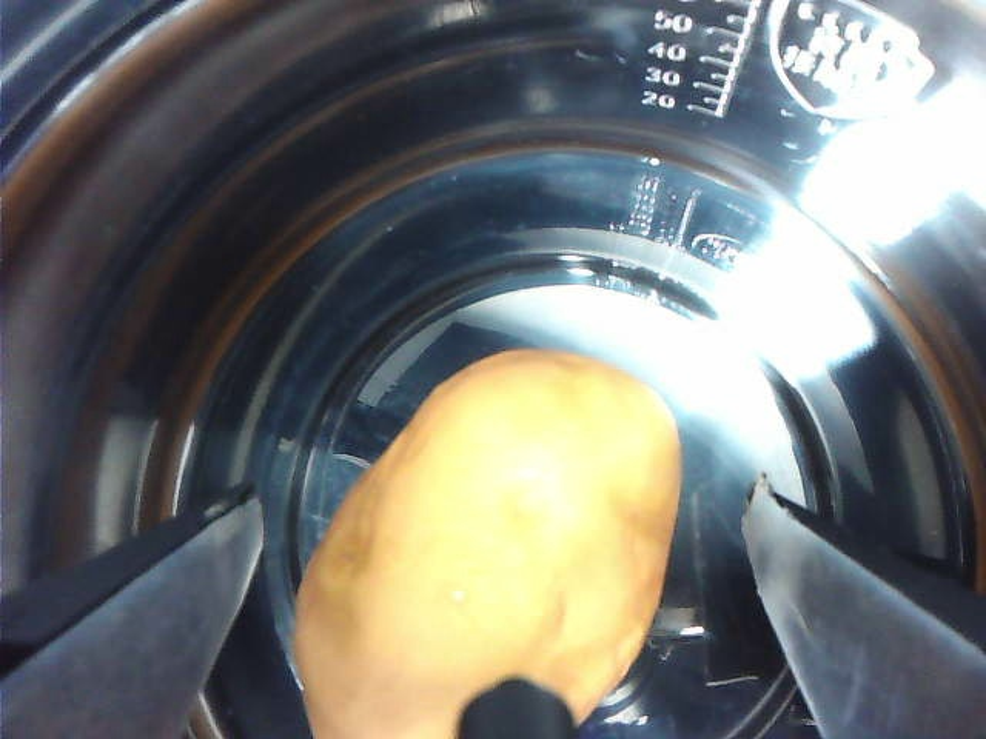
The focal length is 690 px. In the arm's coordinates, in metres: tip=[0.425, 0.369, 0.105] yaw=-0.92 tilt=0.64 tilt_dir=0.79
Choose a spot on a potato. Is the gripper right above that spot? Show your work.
Potato: pixel (493, 539)
Where the gripper would land: (504, 501)
Offset right in the image ≈ 0.000 m
Offset up in the image ≈ -0.008 m
Image right, in the arm's axes = (cos(yaw), sin(yaw)) = (cos(-0.92), sin(-0.92)) = (0.606, -0.796)
Image up, in the arm's axes = (-sin(yaw), cos(yaw)) = (0.796, 0.606)
Move = offset right * image right + offset up * image up = 0.000 * (0.606, -0.796) + (-0.008) * (0.796, 0.606) = (-0.006, -0.005) m
New position = tip + move = (0.425, 0.369) + (-0.006, -0.005) = (0.419, 0.364) m
Distance to move = sqrt((-0.006)^2 + (-0.005)^2) = 0.008 m
Lined up (within 0.02 m)? 0.008 < 0.02, so yes
